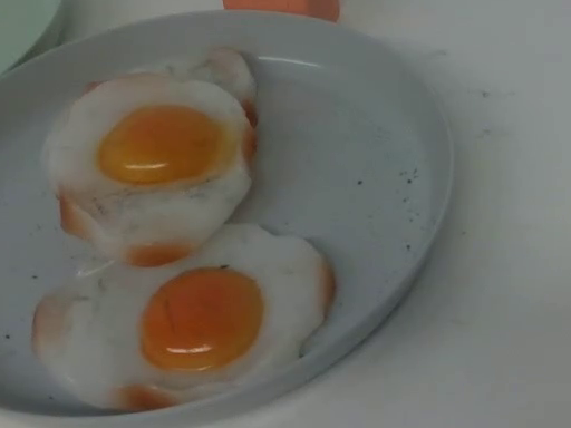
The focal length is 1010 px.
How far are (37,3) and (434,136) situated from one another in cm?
20.7

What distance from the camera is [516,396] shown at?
27.3cm

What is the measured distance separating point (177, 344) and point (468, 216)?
10.2cm

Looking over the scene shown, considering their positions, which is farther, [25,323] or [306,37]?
[306,37]

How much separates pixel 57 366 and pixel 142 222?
0.163ft

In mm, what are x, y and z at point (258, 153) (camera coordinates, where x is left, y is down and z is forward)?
(10, -22, 360)

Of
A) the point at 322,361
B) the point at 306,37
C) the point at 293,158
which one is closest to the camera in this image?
the point at 322,361

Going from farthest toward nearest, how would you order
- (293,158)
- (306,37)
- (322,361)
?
1. (306,37)
2. (293,158)
3. (322,361)

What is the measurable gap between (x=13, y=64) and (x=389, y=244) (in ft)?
0.547

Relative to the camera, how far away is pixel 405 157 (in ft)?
1.131

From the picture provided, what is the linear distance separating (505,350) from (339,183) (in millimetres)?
88

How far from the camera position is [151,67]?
0.398 meters

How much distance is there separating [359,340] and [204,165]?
8.4 centimetres

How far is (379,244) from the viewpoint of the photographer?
1.043 ft

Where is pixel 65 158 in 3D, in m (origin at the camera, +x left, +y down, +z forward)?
(0.073, -0.019, 0.348)

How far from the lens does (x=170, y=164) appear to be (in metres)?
0.336

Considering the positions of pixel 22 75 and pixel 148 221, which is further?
pixel 22 75

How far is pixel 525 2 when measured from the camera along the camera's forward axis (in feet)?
1.334

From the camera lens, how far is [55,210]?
356mm

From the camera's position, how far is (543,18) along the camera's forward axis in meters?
0.397

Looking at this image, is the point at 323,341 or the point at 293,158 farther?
the point at 293,158

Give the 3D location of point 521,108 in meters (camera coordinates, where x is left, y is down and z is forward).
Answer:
(-0.085, -0.038, 0.359)

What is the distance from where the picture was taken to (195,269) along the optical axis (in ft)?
1.045
